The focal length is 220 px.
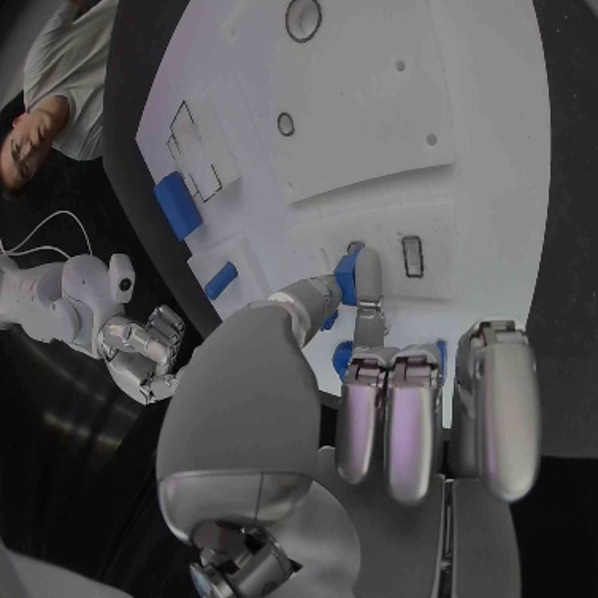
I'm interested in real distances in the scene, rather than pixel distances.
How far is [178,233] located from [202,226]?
32mm

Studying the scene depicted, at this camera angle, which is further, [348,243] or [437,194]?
[348,243]

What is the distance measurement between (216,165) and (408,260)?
153 mm

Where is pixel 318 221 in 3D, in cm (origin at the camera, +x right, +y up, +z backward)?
(1.2, 4.4, -14.9)

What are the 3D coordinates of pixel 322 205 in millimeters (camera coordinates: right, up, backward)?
(15, 52, -146)

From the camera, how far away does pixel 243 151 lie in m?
0.159

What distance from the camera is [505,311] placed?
3.83 inches

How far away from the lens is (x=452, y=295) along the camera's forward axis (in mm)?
113

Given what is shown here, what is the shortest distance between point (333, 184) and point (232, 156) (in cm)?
9.6

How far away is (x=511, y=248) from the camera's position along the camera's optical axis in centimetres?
8.1

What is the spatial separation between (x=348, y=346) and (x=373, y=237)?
0.334 ft

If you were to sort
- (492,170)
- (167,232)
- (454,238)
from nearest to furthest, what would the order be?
(492,170) → (454,238) → (167,232)

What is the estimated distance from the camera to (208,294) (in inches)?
8.26

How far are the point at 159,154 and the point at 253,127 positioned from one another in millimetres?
169

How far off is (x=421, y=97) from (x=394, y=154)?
0.089ft

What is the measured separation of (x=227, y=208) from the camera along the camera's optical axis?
0.206 metres

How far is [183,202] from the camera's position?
218 millimetres

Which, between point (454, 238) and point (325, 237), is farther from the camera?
point (325, 237)

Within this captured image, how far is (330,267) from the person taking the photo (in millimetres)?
161

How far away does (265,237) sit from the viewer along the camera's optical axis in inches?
7.75

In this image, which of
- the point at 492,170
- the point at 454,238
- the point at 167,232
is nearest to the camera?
the point at 492,170

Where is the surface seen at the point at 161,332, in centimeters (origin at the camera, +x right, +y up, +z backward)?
(-17.9, -3.0, -25.1)
